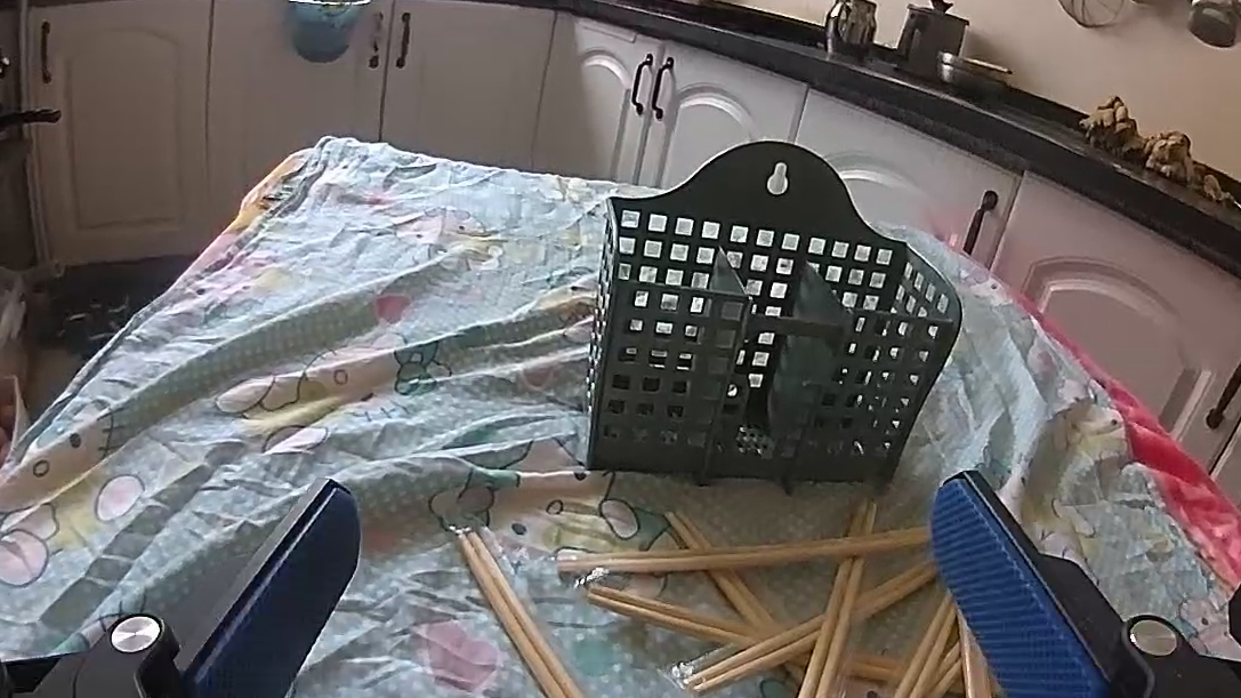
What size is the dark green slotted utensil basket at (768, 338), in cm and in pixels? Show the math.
True size ≈ 17.6 cm
Edge pixels: (767, 480), (787, 144)
Size in the image = √((787 − 767)² + (480 − 144)²) = 337 px
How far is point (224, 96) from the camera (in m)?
1.264
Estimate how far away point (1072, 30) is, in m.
1.126
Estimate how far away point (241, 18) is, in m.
1.210
